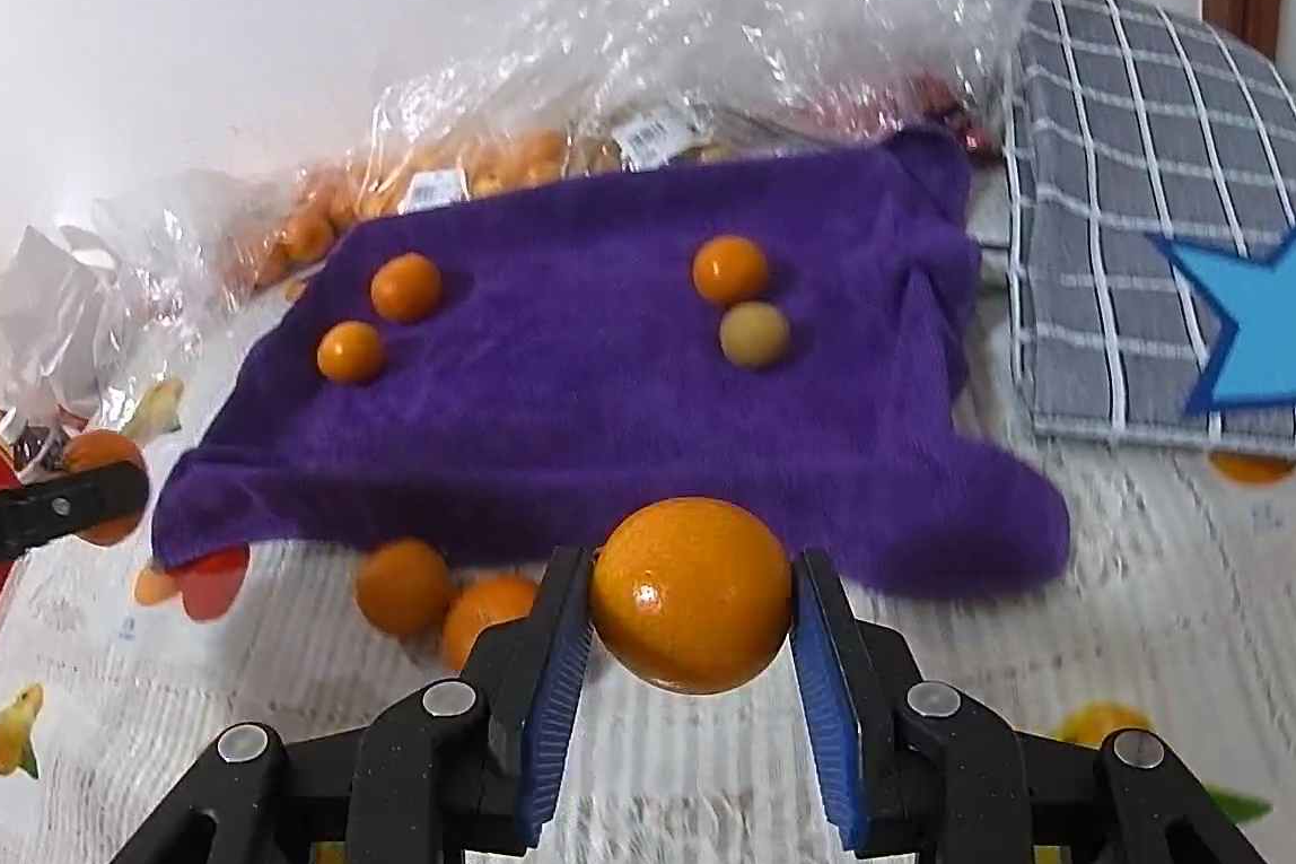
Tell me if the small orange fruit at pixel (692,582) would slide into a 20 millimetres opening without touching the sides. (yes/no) no
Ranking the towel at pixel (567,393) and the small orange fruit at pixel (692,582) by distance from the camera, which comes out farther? the towel
